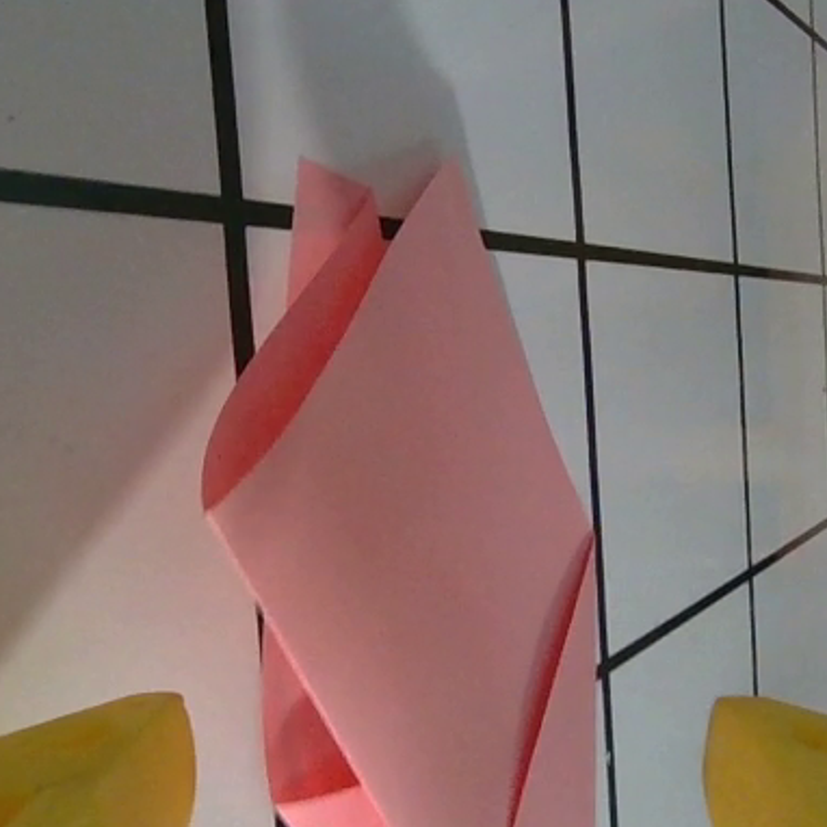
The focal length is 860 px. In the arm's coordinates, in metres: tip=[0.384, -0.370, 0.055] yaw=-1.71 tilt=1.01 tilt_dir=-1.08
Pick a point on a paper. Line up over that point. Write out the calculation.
Paper: at (405, 429)
Going straight down, the gripper lands at: (206, 680)
Offset right in the picture ≈ 0.037 m
Offset up in the picture ≈ 0.038 m
Picture right, in the arm's axes = (cos(yaw), sin(yaw)) = (cos(-1.71), sin(-1.71)) = (-0.139, -0.990)
Picture up, in the arm's axes = (-sin(yaw), cos(yaw)) = (0.990, -0.139)
Move = offset right × picture right + offset up × picture up = 0.037 × (-0.139, -0.990) + 0.038 × (0.990, -0.139) = (0.032, -0.042) m
Target = tip + move = (0.384, -0.370) + (0.032, -0.042) = (0.416, -0.412) m
Distance to move = √(0.032² + (-0.042)²) = 0.053 m
Lined up already (within 0.02 m)? 0.053 ≥ 0.02, so no
